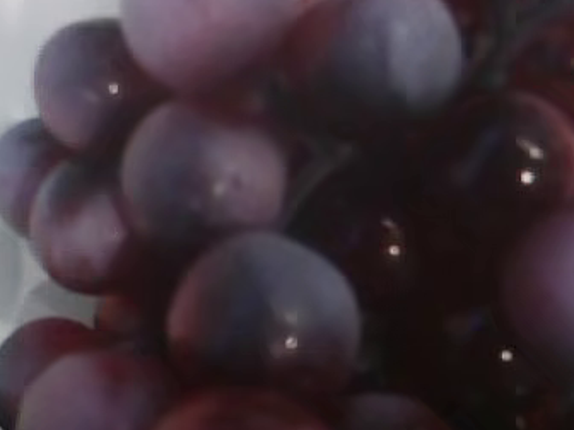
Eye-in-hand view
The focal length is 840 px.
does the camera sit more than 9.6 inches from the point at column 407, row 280 No.
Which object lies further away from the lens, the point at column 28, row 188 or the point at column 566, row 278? The point at column 28, row 188.
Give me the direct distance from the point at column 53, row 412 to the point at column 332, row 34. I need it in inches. About 1.9 inches.
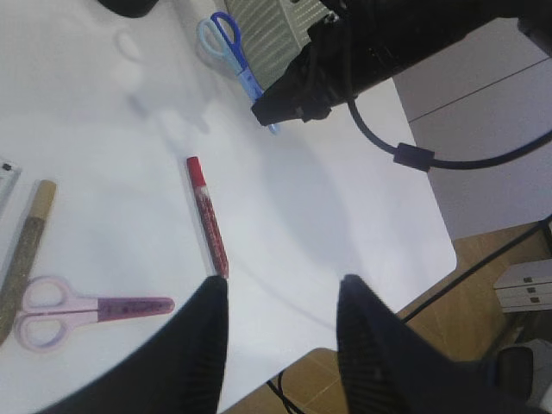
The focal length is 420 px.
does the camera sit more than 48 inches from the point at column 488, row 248 Yes.
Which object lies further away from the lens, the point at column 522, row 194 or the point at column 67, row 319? The point at column 522, row 194.
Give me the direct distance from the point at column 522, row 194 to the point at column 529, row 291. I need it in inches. About 61.1 inches.
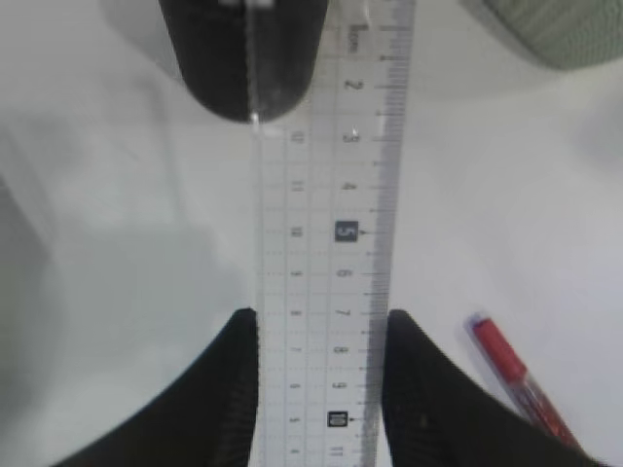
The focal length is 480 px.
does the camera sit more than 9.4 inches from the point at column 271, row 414 No.
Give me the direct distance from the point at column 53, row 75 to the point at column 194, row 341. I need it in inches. About 6.6 inches.
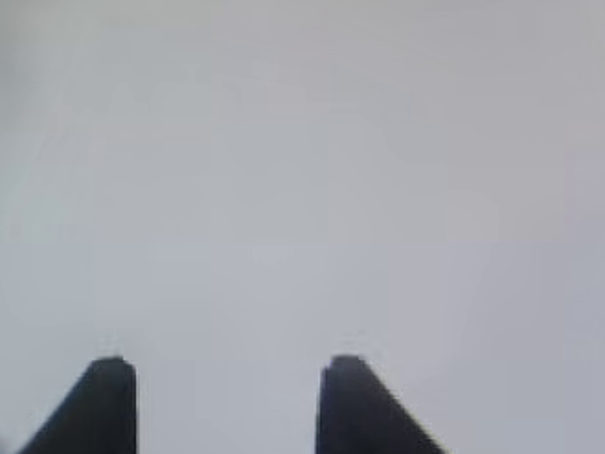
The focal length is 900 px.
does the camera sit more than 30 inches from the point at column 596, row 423 No.
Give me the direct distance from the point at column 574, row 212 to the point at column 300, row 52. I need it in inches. About 4.8 inches.
